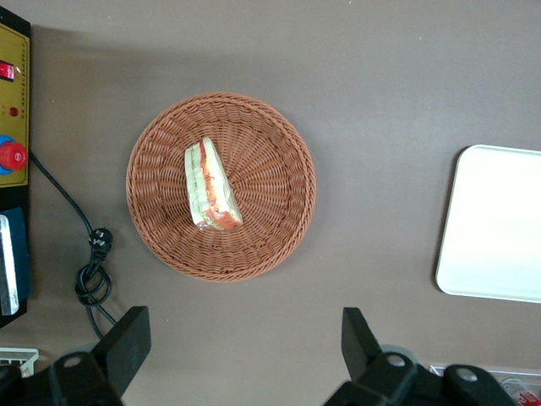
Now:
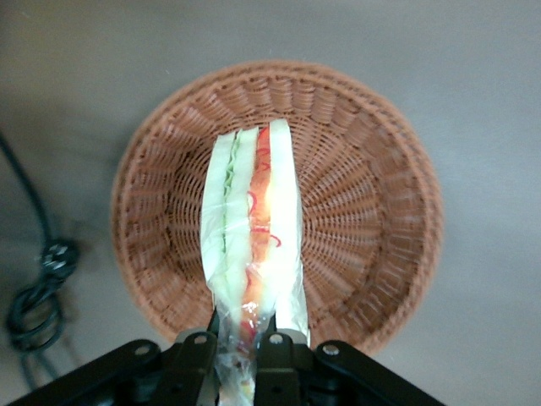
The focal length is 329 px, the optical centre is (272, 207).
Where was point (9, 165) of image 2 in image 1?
[58, 191]
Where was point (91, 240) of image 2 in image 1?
[117, 226]
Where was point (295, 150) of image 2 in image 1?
[224, 141]
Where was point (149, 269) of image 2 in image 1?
[156, 230]
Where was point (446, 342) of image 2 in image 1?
[350, 238]
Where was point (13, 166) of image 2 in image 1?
[60, 191]
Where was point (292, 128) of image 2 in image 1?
[219, 129]
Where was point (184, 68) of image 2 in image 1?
[151, 110]
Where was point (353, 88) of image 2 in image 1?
[243, 99]
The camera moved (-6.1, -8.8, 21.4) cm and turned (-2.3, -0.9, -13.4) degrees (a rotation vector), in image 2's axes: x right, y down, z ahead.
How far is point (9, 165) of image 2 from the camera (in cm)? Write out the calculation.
Same point in image 1: (58, 191)
Lens distortion: small
Corrected for the turn = (58, 191) rotated by (2.3, 0.9, 13.4) degrees = (75, 130)
Disparity in x = 75 − 9 = 66 px
Pixels from centre = 75 − 272 = -197 px
Depth = (focal length × move right − pixels from centre × move ahead) ÷ disparity = (329 × (-6.1) − (-197) × 21.4) ÷ 66 = (-2006.9 − (-4215.8)) ÷ 66 = 2208.9 ÷ 66 = 33.5 cm
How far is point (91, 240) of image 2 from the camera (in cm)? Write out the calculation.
Same point in image 1: (117, 226)
Lens distortion: small
Corrected for the turn = (117, 226) rotated by (2.3, 0.9, 13.4) degrees = (124, 177)
Disparity in y = 177 − 240 = -63 px
Pixels from centre = 177 − 207 = -30 px
Depth = (focal length × move down − pixels from centre × move ahead) ÷ disparity = (329 × (-8.8) − (-30) × 21.4) ÷ (-63) = (-2895.2 − (-642)) ÷ (-63) = -2253.2 ÷ (-63) = 35.8 cm
